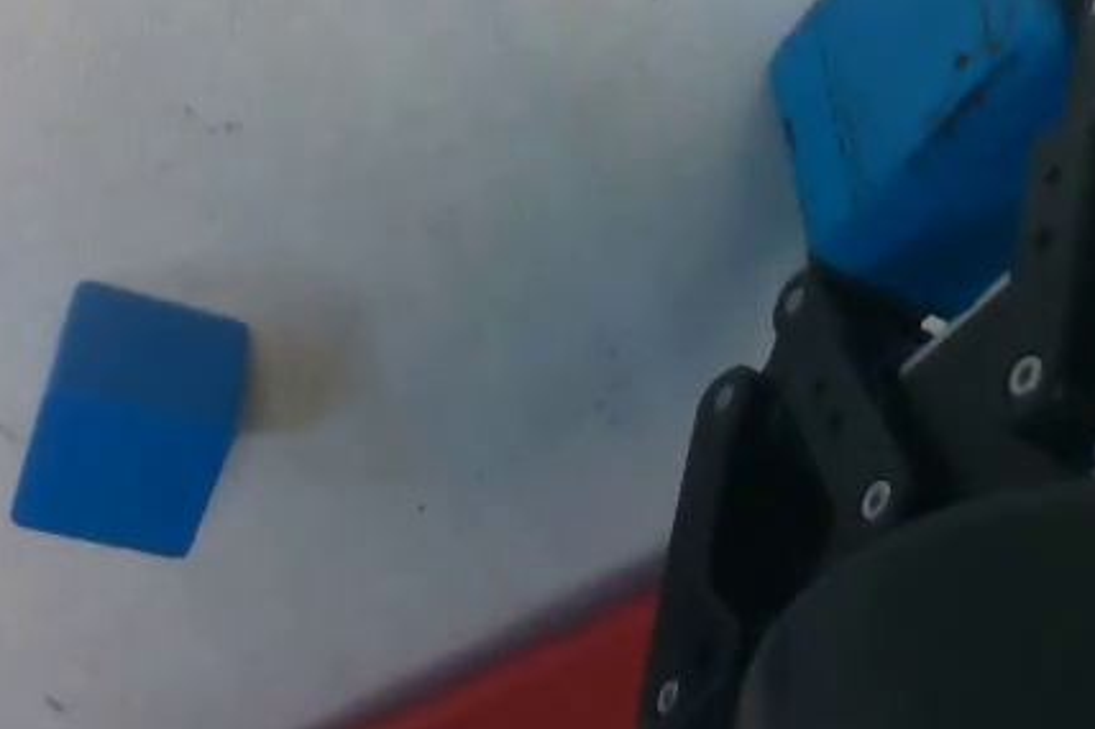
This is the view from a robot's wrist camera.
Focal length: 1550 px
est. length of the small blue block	4.0 centimeters
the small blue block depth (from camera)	24.0 centimeters
